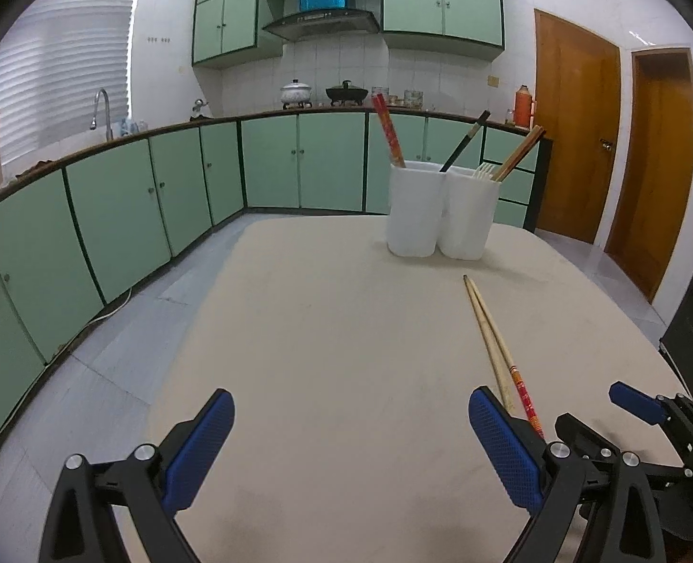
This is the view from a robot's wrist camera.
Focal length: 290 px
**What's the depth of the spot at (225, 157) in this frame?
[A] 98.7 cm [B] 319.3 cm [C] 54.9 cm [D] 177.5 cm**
D

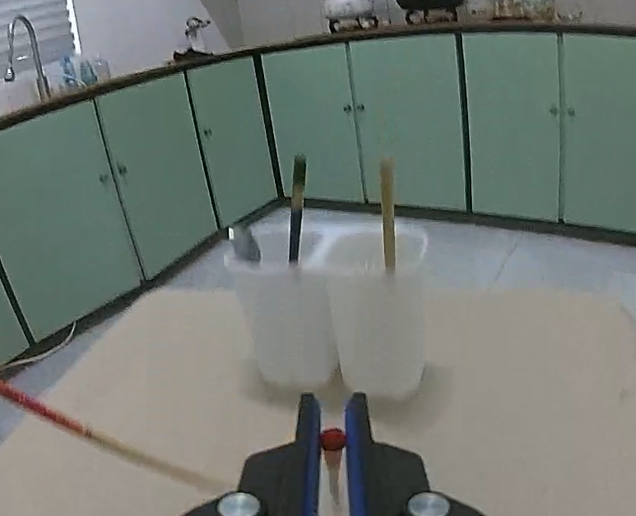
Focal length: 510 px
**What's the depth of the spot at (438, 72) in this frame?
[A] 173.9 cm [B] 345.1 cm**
A

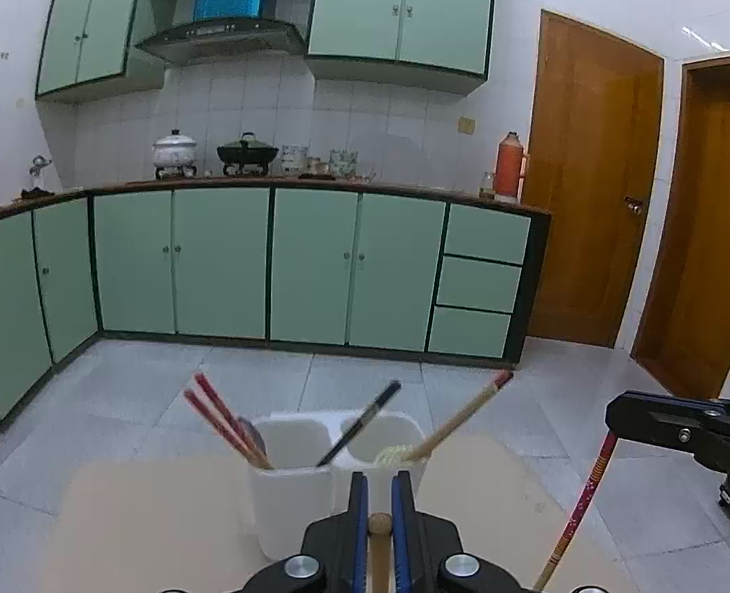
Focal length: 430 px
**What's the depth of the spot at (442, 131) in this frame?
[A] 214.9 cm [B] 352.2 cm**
A

